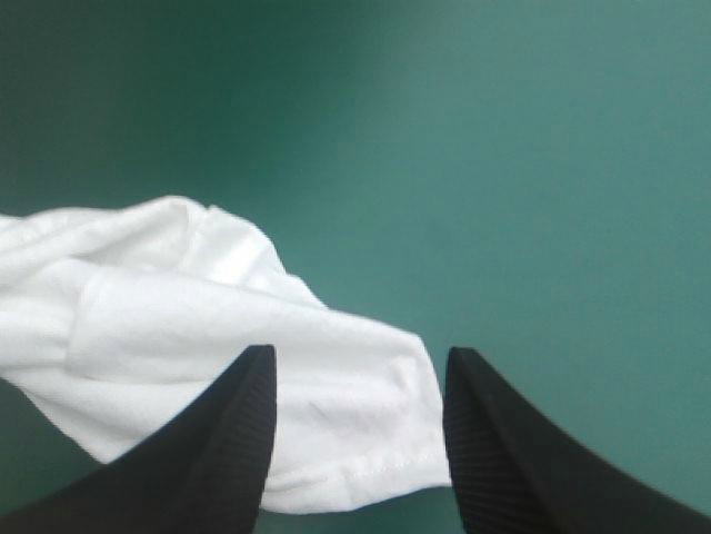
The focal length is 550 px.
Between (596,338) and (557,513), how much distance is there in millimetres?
196

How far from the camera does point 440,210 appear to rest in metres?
0.259

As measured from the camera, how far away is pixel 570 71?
0.276 metres

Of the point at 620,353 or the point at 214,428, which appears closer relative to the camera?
the point at 214,428

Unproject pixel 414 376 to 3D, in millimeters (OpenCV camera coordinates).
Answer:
(25, 57, 231)

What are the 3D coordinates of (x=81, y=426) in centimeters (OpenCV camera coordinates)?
(-11.1, 7.5, 22.6)

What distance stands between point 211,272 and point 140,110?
0.311 feet

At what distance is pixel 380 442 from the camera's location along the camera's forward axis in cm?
22.6

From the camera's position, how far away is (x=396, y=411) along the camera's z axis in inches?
8.90

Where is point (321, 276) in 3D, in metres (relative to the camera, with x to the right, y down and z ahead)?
(-0.015, 0.016, 0.251)

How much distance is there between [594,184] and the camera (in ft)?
0.853

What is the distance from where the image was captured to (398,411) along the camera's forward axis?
226 millimetres

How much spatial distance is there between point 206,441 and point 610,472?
0.056 m

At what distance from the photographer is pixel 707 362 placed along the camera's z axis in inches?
9.31

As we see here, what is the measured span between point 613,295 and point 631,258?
1.9 cm

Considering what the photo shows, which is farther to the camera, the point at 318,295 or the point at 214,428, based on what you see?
the point at 318,295

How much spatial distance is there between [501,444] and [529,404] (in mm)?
15

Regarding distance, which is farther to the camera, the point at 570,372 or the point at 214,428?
the point at 570,372

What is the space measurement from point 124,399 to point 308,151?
0.446ft

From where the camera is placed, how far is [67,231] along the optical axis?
0.253 m

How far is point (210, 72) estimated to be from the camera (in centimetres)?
28.3
